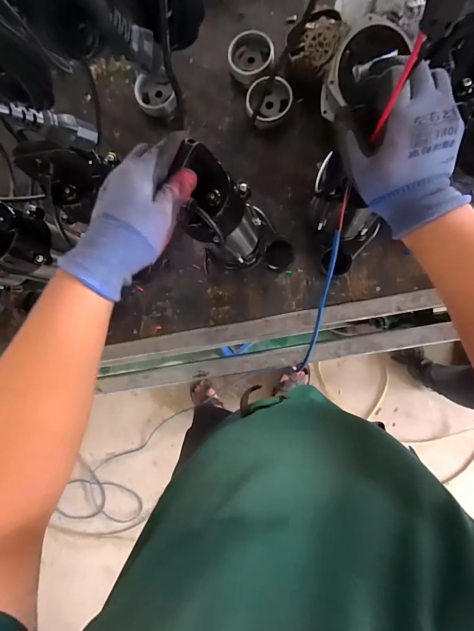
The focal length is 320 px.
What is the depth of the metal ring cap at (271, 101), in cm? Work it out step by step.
Endpoints: (265, 76), (265, 129)
True span ≈ 10.5 cm
Apparent span = 129 - 76 = 53 px
Distance = focal length * true span / apparent span = 320 * 10.5 / 53 = 63.4 cm
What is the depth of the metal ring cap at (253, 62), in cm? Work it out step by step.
Endpoints: (247, 30), (247, 88)
True span ≈ 11.6 cm
Apparent span = 88 - 30 = 58 px
Distance = focal length * true span / apparent span = 320 * 11.6 / 58 = 64.0 cm
